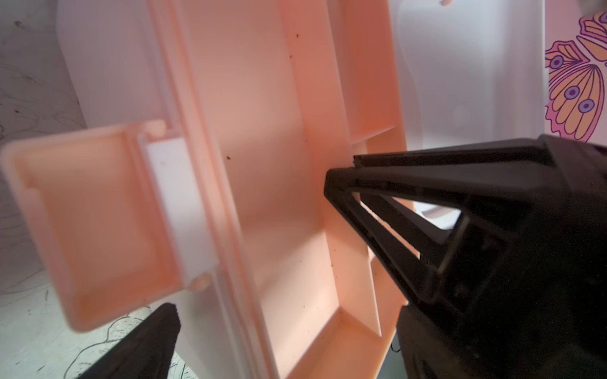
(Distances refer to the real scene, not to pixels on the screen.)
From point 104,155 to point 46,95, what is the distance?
4.60 inches

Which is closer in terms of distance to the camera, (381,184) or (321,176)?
(381,184)

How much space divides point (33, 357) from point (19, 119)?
0.378 feet

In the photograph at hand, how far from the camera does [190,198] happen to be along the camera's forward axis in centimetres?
6.1

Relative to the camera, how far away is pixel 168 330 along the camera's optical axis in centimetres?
8.0

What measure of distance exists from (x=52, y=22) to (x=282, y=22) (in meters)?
0.134

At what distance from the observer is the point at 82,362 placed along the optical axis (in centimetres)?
12.9

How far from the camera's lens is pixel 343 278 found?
0.150 meters

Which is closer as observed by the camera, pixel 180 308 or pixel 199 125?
pixel 199 125

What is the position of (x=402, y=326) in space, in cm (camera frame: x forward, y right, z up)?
(10.0, 4.0, -5.3)

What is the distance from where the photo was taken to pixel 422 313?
93 millimetres

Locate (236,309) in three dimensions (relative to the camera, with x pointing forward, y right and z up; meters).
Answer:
(0.069, -0.020, -0.033)

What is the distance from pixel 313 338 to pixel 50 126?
0.616ft

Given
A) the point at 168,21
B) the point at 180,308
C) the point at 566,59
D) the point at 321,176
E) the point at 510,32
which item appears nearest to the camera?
the point at 168,21

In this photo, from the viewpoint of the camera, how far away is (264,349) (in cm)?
7.5

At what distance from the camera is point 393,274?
107mm

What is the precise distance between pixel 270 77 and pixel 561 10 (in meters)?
0.669

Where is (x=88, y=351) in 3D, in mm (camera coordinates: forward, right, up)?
(131, -125, -88)

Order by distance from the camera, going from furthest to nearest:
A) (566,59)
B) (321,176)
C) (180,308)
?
(566,59), (321,176), (180,308)

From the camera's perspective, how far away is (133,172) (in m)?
0.060

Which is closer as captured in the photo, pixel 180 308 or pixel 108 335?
pixel 180 308

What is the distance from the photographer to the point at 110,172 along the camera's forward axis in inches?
2.28

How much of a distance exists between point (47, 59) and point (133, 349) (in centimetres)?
15.5
